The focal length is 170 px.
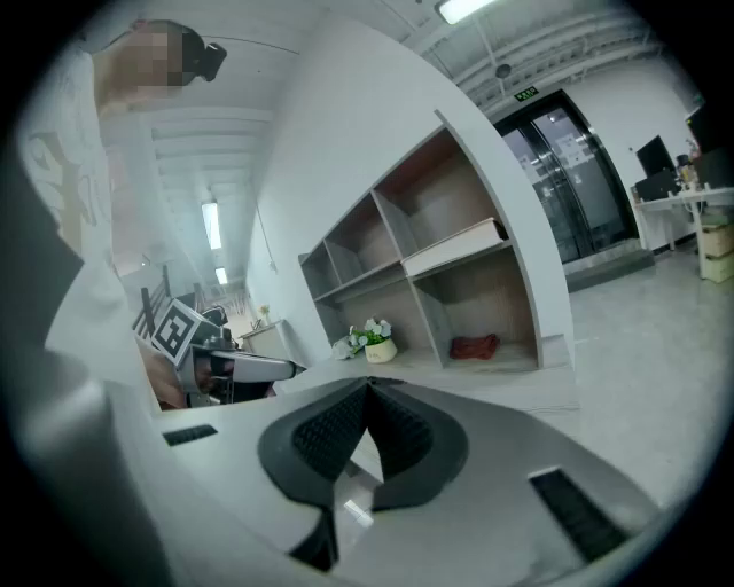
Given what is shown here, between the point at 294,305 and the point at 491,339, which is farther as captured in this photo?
the point at 294,305

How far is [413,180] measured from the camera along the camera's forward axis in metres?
0.47

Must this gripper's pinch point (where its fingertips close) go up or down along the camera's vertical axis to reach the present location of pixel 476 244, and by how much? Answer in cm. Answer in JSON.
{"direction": "up", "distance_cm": 13.9}

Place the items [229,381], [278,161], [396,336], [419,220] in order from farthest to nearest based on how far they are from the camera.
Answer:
[278,161] > [396,336] > [419,220] > [229,381]

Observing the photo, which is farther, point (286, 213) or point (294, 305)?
point (294, 305)

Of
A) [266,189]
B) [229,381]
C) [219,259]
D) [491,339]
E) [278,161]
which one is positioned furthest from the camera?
[219,259]

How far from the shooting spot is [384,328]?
635mm

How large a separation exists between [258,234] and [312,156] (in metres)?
1.54

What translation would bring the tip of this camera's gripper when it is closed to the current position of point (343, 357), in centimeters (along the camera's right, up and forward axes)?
(-11.3, -29.5, 74.7)

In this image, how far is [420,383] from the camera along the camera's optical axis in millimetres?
433

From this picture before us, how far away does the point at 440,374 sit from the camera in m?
0.43

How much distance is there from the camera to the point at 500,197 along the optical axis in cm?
33.6

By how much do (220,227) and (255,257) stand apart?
820 mm

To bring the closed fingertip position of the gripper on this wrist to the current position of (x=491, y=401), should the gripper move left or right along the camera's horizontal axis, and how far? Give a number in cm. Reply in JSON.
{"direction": "right", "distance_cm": 25.4}

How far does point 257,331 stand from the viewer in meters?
1.50

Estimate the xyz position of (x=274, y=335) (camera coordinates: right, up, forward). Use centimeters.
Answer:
(-94.6, -47.1, 163.0)

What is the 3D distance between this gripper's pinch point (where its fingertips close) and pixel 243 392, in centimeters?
19.4

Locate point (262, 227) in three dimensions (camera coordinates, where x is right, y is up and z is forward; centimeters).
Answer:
(-119.2, 70.7, 174.0)

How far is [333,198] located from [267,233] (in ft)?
4.02

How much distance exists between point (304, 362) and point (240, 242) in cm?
257.3

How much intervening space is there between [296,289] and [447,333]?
1.28 metres

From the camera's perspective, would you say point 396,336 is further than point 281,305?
No

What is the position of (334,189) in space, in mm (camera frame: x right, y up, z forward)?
(-156, 482, 761)

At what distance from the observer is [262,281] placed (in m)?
2.39

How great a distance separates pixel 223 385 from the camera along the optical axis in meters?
0.17

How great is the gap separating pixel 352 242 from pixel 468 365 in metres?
0.65

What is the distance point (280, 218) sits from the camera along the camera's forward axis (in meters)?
1.30
